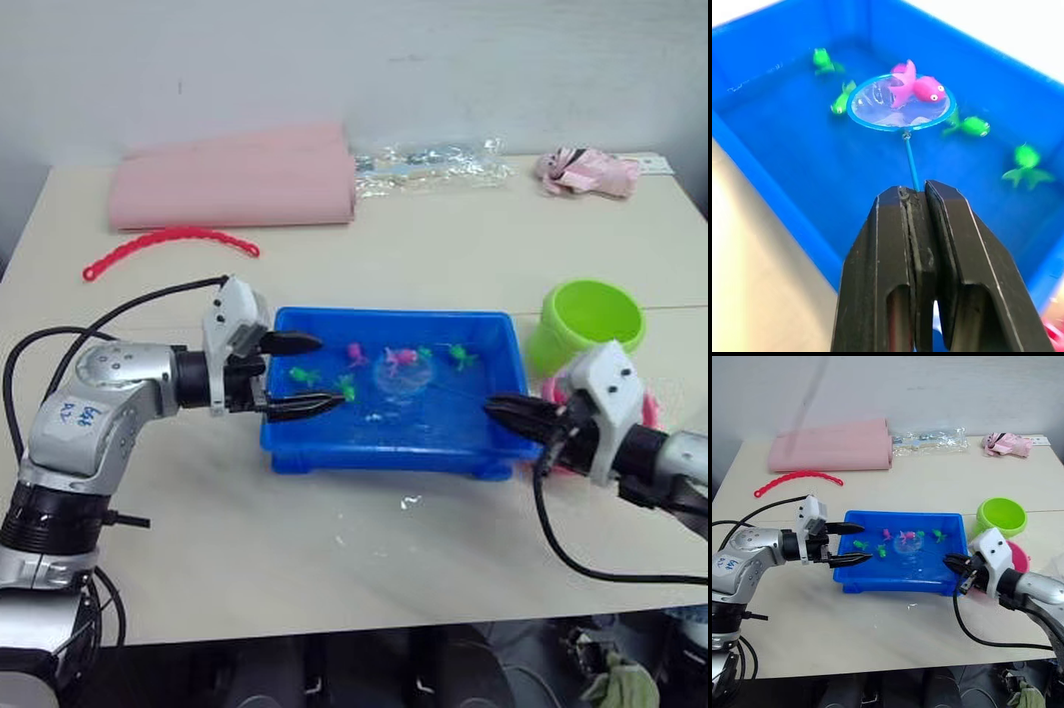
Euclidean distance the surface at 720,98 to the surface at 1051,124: 0.288 m.
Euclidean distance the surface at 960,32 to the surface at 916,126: 0.097 m.
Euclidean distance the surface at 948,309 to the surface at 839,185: 0.171 m.
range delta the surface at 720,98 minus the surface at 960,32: 0.043 m.
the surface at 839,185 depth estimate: 0.222 m.
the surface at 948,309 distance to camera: 0.061 m.
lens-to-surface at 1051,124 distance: 0.208 m.
